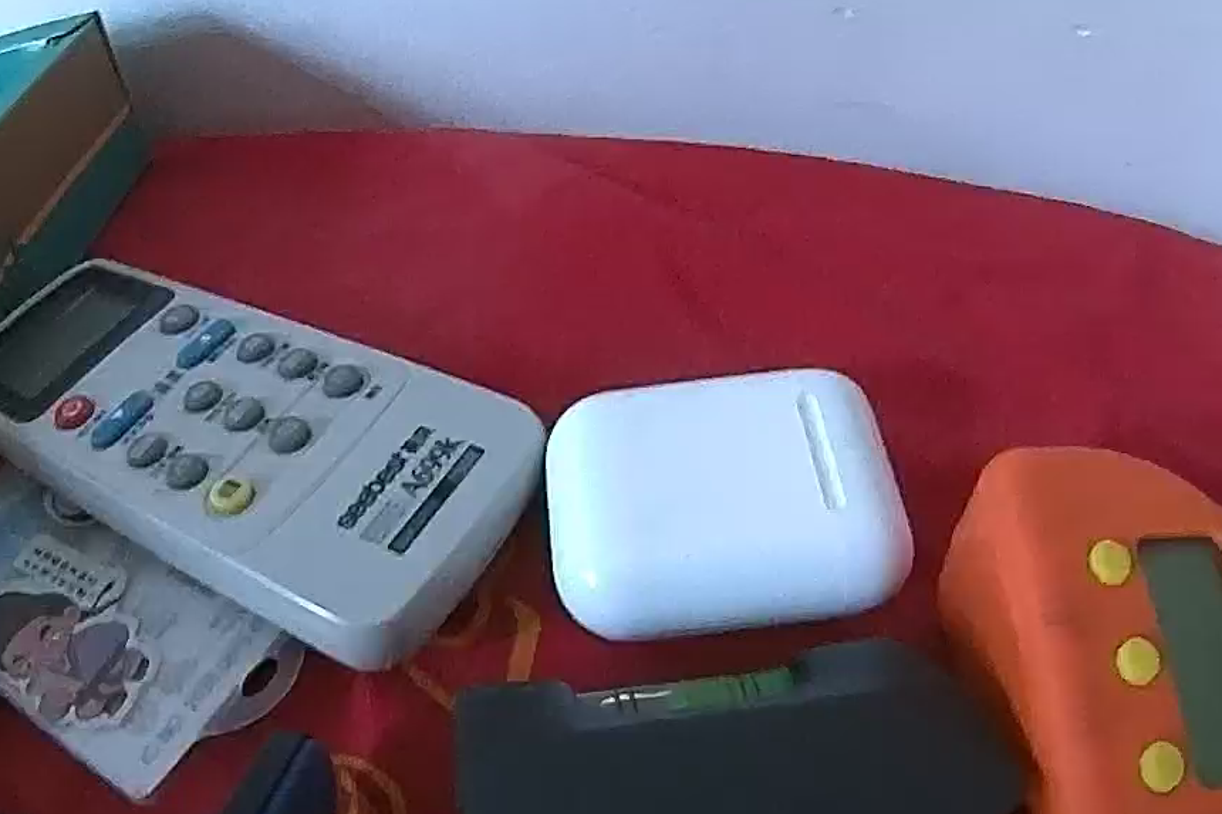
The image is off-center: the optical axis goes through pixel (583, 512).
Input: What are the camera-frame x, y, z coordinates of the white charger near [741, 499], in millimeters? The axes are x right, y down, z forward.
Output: (25, -2, 134)
